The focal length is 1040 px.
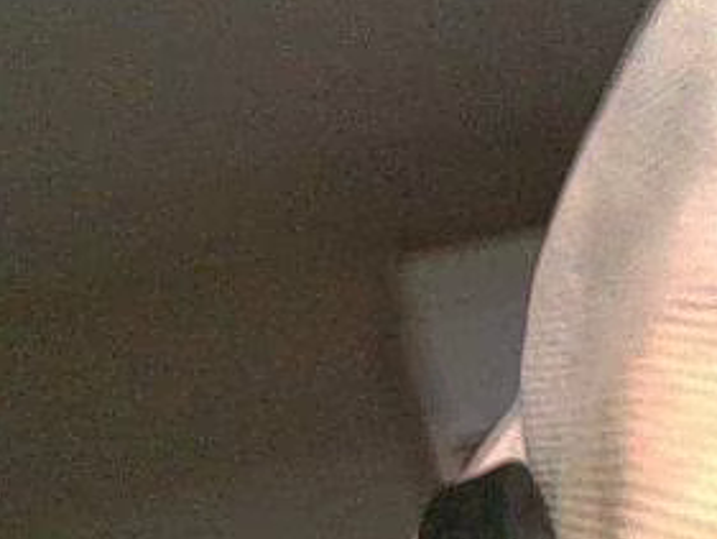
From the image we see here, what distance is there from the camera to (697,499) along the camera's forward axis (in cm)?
5.9

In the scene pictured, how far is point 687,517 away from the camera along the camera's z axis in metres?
0.059

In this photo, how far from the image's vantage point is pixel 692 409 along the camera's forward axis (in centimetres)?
6.2

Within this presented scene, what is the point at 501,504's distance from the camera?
75mm
